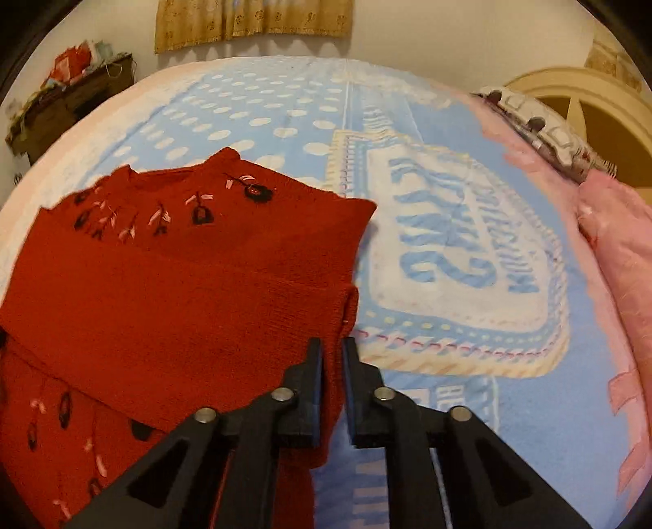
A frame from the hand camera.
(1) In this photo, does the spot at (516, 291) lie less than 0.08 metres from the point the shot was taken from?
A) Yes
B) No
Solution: B) No
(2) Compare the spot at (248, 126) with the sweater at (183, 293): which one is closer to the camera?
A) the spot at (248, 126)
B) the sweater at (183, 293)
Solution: B) the sweater at (183, 293)
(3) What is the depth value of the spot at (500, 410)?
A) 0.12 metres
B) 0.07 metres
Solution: A) 0.12 metres
